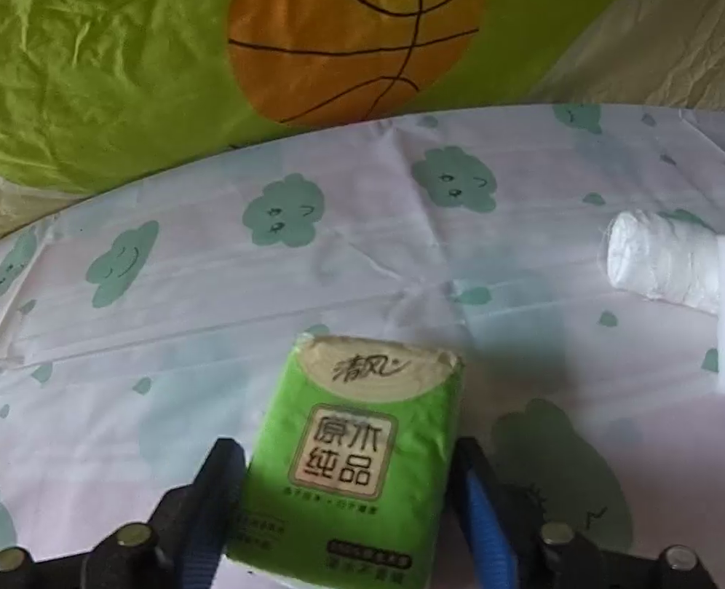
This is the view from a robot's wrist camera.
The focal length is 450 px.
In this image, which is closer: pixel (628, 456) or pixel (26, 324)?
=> Pixel (628, 456)
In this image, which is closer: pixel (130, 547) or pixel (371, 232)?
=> Pixel (130, 547)
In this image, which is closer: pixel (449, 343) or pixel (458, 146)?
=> Pixel (449, 343)
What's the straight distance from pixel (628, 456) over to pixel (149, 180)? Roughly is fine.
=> Approximately 30 cm
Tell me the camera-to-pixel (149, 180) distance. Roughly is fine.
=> Approximately 27 cm
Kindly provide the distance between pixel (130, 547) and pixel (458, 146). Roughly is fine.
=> Approximately 25 cm
